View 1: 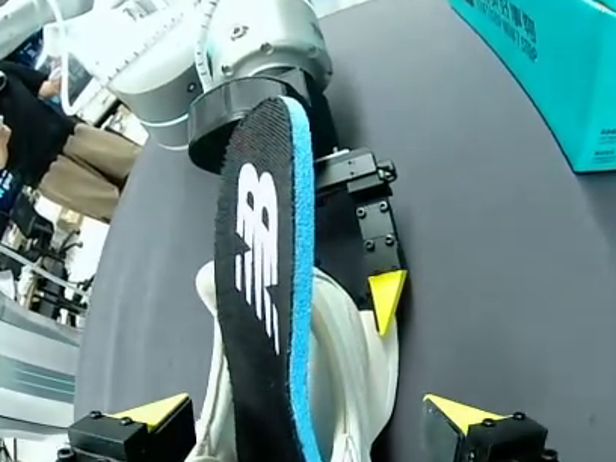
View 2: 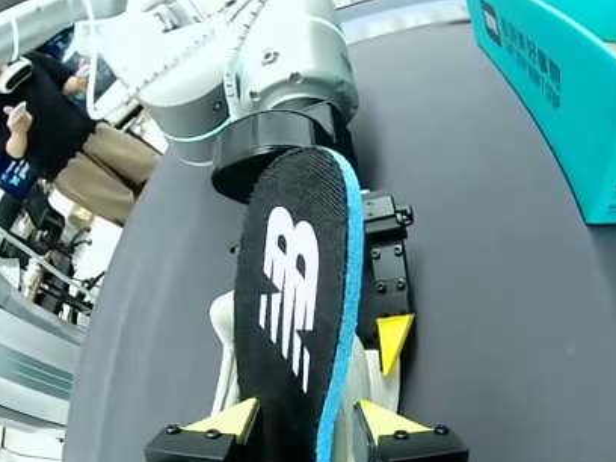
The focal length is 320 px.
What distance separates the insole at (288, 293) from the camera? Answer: Approximately 0.099 metres
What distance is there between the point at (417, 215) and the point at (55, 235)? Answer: Approximately 3.641 metres
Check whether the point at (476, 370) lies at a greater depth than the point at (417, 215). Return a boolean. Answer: False
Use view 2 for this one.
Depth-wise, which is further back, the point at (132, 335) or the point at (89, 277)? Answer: The point at (89, 277)
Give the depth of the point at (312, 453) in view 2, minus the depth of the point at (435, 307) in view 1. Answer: -0.111 metres
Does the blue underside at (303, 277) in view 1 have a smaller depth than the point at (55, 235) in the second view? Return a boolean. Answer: True
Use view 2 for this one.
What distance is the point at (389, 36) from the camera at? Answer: Approximately 0.507 metres
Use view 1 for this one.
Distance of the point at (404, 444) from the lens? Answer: Approximately 0.154 metres
